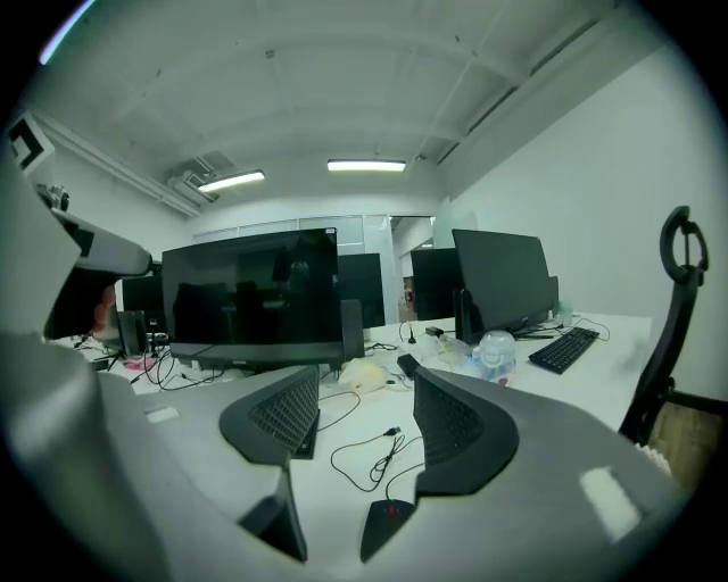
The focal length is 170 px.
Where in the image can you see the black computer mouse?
(391, 518)

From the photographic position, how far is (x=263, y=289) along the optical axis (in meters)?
0.414

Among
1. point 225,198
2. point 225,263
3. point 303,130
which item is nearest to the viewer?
point 225,263

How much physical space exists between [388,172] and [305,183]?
163.1 centimetres

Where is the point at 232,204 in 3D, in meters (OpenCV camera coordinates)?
(-2.581, -1.589, 2.677)

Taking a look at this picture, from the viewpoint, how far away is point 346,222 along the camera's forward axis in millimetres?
2985

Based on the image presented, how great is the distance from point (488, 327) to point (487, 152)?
9.446ft

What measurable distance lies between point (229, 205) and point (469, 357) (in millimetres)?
4125

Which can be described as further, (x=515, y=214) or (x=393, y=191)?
(x=393, y=191)

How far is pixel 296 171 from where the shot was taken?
9.195ft

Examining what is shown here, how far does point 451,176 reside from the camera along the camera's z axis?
2.841 meters

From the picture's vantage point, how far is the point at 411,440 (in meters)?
0.252

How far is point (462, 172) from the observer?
2.492 meters

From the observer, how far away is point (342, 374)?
437 mm

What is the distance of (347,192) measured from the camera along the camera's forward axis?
2.951 m

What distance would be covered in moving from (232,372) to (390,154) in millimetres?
3857

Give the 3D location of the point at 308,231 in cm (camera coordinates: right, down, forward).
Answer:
(-14.6, -14.1, 42.7)

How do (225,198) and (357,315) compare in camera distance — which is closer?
(357,315)
